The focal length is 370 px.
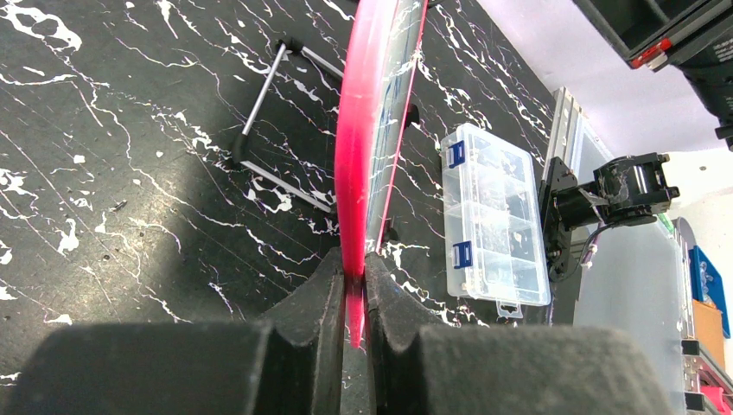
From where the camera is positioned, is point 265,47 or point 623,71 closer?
point 265,47

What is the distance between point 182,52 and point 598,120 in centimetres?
78.0

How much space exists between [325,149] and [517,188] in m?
0.255

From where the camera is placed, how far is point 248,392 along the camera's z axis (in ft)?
0.099

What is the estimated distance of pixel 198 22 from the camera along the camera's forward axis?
31.9cm

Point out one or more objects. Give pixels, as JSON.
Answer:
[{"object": "wire stand", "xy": [277, 130]}]

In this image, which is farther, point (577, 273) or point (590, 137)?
point (590, 137)

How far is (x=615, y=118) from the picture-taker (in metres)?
0.737

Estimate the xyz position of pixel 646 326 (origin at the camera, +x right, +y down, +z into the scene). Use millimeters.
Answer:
(528, 212, 679)

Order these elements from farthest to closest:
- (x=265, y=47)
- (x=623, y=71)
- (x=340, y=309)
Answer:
1. (x=623, y=71)
2. (x=265, y=47)
3. (x=340, y=309)

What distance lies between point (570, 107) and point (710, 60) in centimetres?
54.2

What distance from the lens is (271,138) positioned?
1.082 feet

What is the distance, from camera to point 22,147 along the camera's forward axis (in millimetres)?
228

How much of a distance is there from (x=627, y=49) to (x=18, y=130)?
1.222ft

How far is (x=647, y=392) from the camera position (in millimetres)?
31

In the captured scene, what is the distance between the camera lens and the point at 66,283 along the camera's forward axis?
22.3cm

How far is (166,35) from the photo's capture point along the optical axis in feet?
0.979

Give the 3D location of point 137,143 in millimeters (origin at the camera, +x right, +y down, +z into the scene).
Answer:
(-159, -48, 266)
